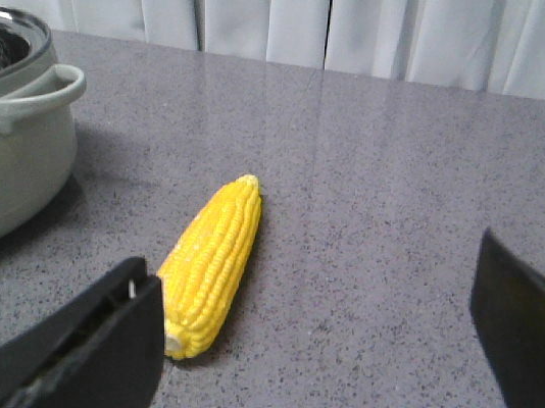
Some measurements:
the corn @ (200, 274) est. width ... 4.8 cm.
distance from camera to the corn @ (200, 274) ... 31.2 cm.
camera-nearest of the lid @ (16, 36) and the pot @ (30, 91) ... The pot.
